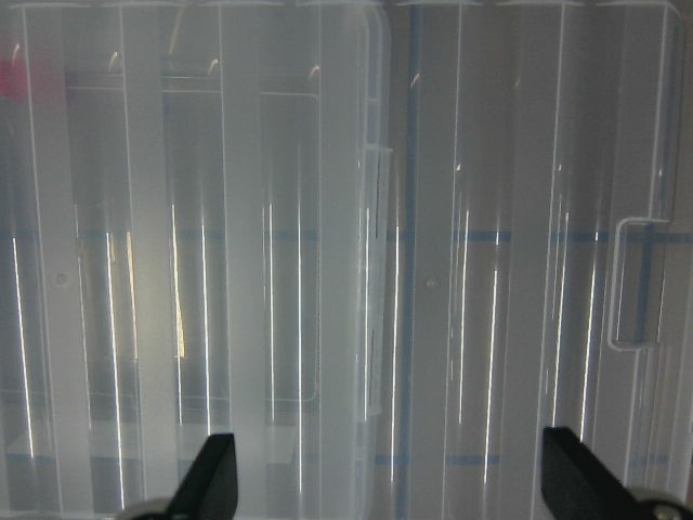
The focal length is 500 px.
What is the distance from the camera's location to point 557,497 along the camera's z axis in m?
0.14

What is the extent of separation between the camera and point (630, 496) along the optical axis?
11.3 cm
